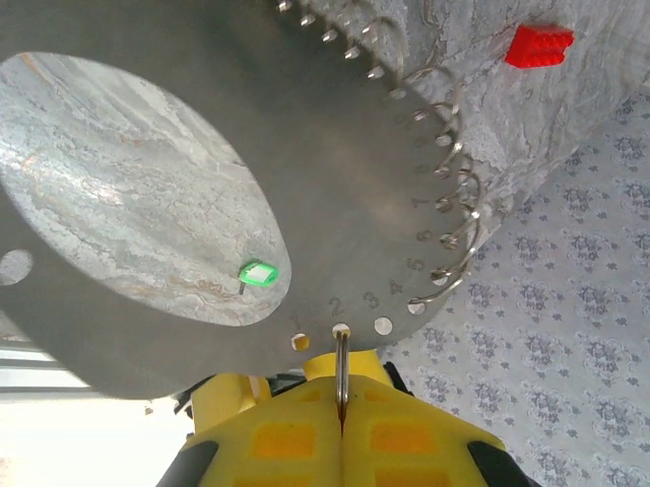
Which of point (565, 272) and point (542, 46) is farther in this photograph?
point (565, 272)

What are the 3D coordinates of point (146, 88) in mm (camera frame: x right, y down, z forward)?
(-101, -86, 218)

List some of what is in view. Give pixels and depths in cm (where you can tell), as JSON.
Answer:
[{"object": "green key", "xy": [257, 274], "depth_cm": 37.2}, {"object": "keyring", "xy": [341, 365]}, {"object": "flat metal plate", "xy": [335, 203]}]

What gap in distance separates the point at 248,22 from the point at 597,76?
0.485 metres

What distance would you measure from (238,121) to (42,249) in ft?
0.477

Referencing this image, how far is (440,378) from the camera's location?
70.0 cm

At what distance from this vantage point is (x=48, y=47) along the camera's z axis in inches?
7.21

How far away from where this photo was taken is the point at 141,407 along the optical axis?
409 mm

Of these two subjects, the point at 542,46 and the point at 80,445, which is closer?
the point at 542,46

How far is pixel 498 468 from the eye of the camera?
0.181 ft

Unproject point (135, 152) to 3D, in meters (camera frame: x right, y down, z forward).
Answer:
(-0.117, -0.055, 0.238)

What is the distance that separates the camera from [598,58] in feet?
1.541

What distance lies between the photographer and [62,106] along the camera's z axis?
0.201 m

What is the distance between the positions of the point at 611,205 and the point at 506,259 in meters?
0.185

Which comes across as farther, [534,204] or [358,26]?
[534,204]

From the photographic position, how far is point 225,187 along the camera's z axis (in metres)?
0.292

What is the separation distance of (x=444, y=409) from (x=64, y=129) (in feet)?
2.216

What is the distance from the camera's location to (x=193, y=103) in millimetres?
238
